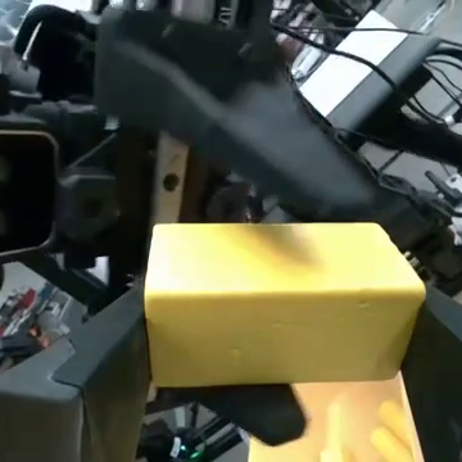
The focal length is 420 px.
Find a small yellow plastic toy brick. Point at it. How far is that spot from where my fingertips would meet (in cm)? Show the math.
Where the fingertips would meet: at (256, 304), depth ≈ 10.9 cm
Small yellow plastic toy brick: at (281, 302), depth ≈ 9.4 cm
Forward = object depth - fingertip depth = 9.4 - 10.9 = -1.5 cm
Right of the fingertips ≈ 0.4 cm
Down from the fingertips ≈ -0.3 cm
Straight-line distance = sqrt(forward^2 + right^2 + down^2) = sqrt((-1.5)^2 + 0.4^2 + (-0.3)^2) = 1.6 cm
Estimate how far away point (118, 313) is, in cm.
8.5
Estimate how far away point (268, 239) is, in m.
0.110
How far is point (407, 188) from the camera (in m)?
0.497
